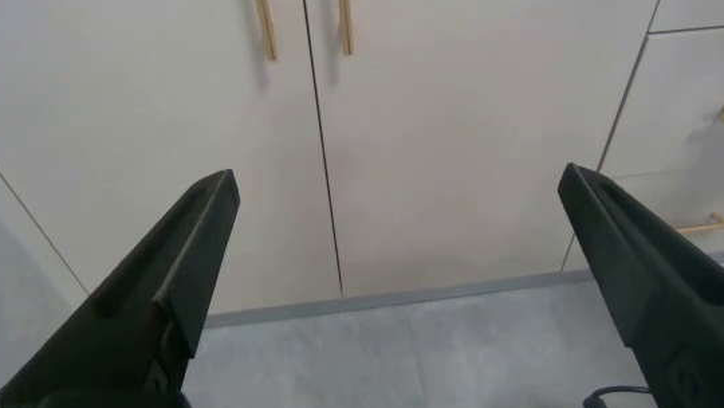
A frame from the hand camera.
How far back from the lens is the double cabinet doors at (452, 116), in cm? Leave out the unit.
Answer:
55.9
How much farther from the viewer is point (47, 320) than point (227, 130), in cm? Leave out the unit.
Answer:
11.4
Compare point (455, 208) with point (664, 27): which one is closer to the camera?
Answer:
point (664, 27)
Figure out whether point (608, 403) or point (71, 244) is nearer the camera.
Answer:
point (71, 244)
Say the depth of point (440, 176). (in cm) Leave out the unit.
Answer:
62.0
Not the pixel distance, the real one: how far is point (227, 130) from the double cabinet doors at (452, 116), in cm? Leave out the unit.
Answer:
27.7
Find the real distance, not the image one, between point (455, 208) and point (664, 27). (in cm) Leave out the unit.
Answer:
34.2
